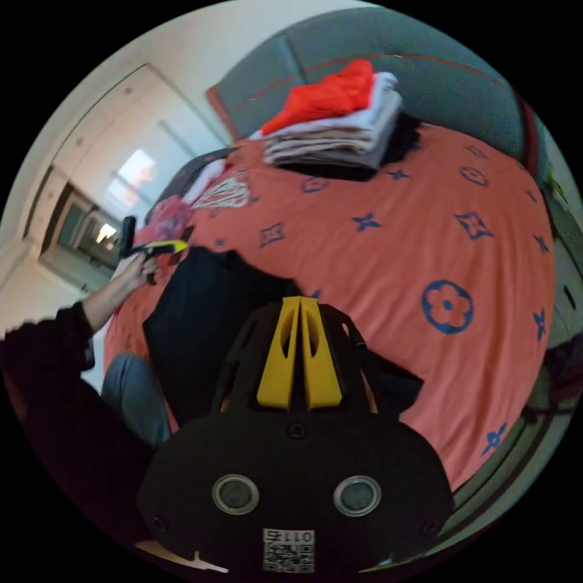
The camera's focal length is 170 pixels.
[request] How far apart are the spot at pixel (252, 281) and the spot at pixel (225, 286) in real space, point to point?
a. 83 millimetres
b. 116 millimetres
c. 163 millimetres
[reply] a.
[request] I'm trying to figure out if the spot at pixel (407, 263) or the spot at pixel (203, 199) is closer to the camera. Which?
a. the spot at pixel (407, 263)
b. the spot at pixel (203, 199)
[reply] a.
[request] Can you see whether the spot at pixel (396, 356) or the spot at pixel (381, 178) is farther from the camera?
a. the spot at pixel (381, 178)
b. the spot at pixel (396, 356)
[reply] a.
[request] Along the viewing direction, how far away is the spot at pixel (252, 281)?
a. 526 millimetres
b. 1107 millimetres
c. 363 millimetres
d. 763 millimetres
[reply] c.
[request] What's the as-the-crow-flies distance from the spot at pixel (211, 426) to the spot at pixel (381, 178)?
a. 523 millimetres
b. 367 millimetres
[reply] a.
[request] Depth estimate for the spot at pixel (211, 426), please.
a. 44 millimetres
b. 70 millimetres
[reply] a.
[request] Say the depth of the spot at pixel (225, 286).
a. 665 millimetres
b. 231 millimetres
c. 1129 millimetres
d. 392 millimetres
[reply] d.
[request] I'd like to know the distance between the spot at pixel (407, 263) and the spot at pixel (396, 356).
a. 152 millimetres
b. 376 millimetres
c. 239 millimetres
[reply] a.
